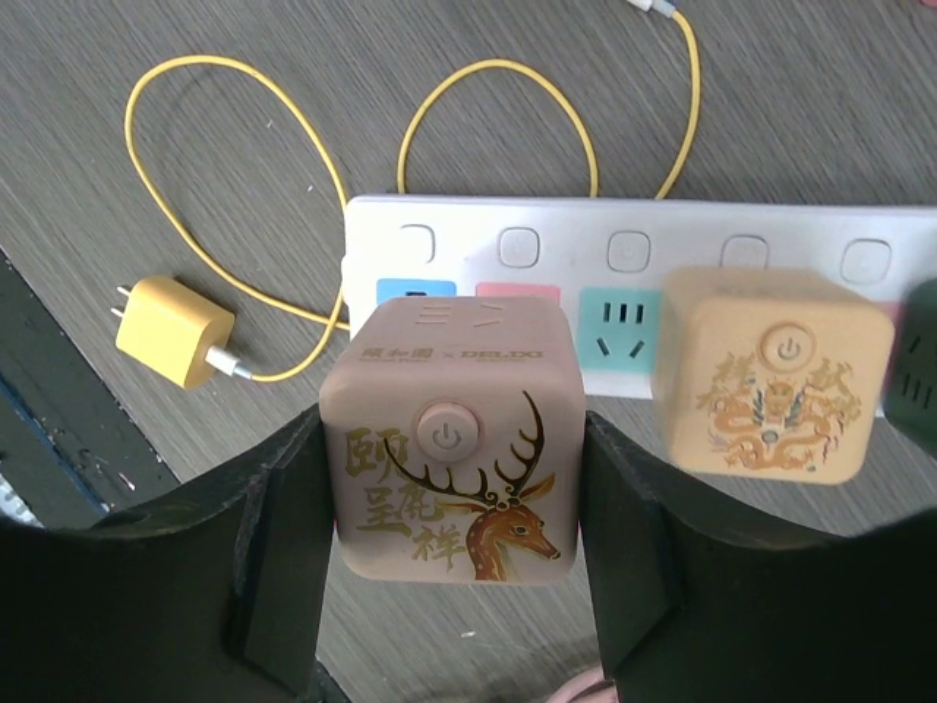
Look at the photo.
### Suppose you skip the round power button located at (451, 440) except when it is farther from the camera than the long white plastic power strip. Do you skip the round power button located at (451, 440)?
yes

### Does the long white plastic power strip fail to be farther from the lens than the round power button located at (451, 440)?
no

